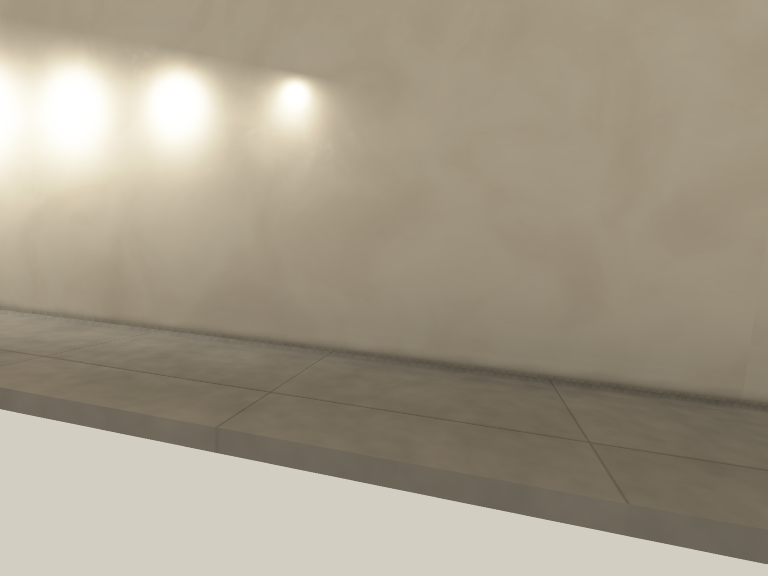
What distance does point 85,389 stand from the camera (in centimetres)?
86.5

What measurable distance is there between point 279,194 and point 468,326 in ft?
2.557

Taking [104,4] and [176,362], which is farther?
[104,4]

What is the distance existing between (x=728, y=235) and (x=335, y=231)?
3.699 feet

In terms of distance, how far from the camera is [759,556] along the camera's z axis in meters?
0.539

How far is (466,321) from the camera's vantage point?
1220mm

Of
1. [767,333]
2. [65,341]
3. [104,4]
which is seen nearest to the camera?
[767,333]

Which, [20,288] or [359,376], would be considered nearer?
[359,376]

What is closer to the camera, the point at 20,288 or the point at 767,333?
the point at 767,333

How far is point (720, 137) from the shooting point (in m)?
1.033

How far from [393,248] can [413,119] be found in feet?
1.341

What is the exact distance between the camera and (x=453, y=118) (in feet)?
3.888

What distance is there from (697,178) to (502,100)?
0.574 meters

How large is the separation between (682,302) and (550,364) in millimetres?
393

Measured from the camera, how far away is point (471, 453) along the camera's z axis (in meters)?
0.692

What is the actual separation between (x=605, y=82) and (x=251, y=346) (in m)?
1.355

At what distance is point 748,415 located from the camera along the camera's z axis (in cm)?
97.5

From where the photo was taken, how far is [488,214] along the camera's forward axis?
118.2cm

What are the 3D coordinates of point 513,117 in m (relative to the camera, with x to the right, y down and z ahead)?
(0.385, -0.507, 1.146)

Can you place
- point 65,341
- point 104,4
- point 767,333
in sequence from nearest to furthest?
point 767,333, point 65,341, point 104,4

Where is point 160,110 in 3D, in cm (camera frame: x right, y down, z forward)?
(-82.2, -65.3, 141.7)

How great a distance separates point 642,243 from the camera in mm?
1093

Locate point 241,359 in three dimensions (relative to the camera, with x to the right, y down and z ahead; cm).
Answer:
(-43.3, 21.7, 116.9)
